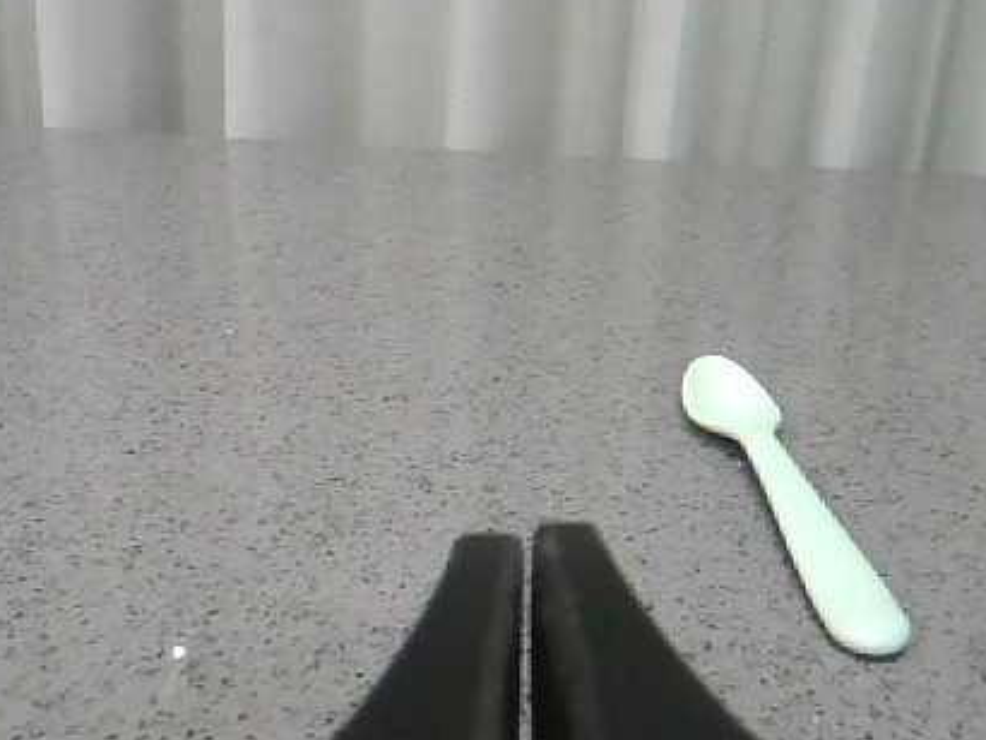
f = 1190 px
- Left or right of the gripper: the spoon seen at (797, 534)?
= right
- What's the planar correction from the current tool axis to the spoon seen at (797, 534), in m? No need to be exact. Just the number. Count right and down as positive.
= 0.08, 0.11
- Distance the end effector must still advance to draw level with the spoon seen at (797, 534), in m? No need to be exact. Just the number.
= 0.19
